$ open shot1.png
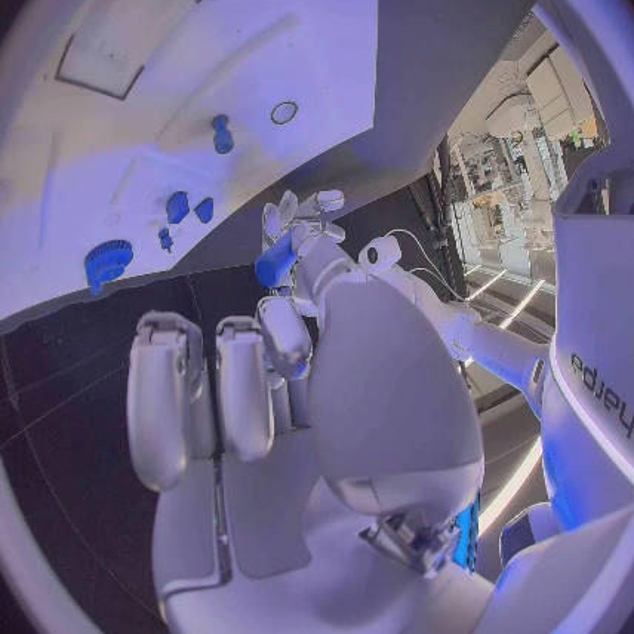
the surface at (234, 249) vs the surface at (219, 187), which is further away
The surface at (234, 249).

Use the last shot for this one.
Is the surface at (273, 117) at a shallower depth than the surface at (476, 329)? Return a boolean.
True

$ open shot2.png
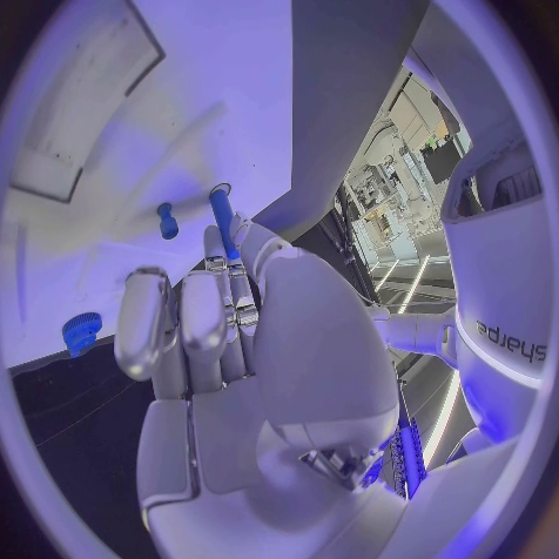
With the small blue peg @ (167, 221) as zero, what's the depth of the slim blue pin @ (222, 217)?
Roughly 33 millimeters.

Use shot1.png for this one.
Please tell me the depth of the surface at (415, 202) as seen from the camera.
Roughly 571 millimeters.

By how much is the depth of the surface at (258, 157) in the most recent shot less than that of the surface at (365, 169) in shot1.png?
187 millimeters.

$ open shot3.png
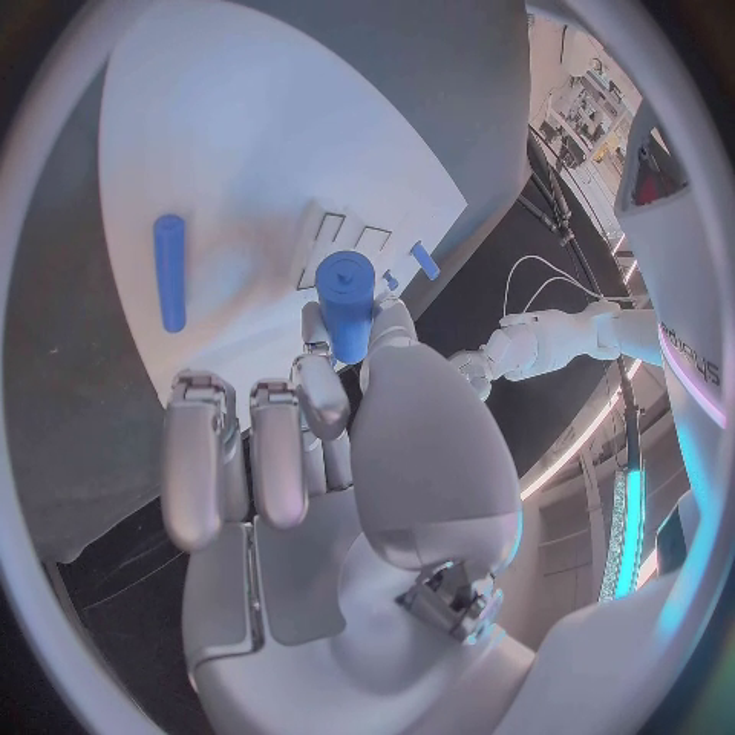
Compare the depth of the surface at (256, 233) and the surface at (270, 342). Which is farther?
The surface at (270, 342).

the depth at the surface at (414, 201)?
Roughly 173 millimeters.

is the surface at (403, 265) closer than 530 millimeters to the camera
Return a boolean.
True

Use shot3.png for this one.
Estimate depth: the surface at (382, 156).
Roughly 112 millimeters.

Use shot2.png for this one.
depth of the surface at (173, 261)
Roughly 168 millimeters.

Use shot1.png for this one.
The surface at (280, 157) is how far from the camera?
Roughly 186 millimeters.

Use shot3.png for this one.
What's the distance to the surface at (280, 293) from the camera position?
Roughly 150 millimeters.

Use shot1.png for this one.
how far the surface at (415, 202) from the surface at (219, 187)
Roughly 616 millimeters.

